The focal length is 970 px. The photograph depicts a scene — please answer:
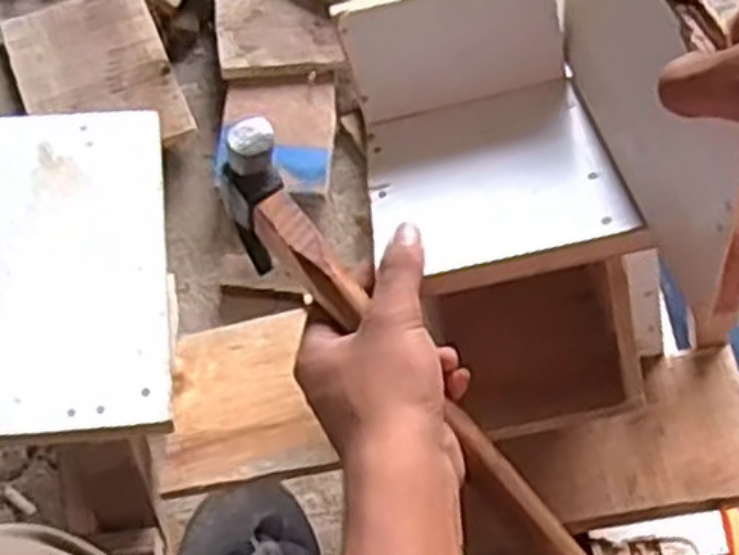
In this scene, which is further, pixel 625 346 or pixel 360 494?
pixel 625 346

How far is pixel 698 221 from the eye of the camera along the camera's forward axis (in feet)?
1.31

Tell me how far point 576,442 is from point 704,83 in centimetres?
39.6

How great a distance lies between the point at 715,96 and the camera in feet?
1.09

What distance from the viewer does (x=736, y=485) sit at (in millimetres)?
628

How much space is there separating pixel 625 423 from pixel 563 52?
27.8cm

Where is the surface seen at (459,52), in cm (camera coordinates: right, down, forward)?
(5.0, -12.5, 54.0)

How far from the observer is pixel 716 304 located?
0.39 meters

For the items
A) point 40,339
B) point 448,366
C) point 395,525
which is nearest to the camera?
point 395,525

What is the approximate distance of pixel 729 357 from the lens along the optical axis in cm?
69.5

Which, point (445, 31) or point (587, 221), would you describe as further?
point (445, 31)

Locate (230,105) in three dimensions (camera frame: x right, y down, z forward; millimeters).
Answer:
(-135, -167, 942)

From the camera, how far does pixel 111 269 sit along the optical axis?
595 millimetres

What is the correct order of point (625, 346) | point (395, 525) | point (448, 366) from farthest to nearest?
point (625, 346)
point (448, 366)
point (395, 525)

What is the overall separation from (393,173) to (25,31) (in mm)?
595

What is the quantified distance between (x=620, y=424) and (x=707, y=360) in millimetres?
82

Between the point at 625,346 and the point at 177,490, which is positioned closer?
the point at 625,346

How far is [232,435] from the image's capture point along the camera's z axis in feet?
2.00

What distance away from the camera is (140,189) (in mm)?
622

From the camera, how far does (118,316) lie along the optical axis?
0.58 meters

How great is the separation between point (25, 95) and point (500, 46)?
22.45 inches

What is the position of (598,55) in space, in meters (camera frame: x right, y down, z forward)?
(0.119, -0.116, 0.504)

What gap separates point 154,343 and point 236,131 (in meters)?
0.16
